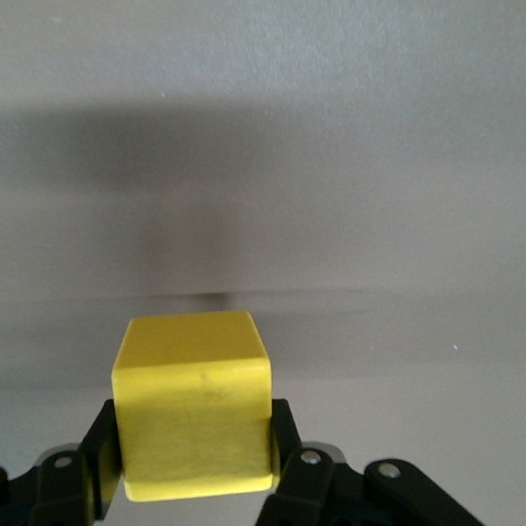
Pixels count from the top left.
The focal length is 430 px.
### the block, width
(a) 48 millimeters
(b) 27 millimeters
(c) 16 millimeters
a

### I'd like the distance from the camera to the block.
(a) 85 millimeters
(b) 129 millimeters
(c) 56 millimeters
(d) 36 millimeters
b

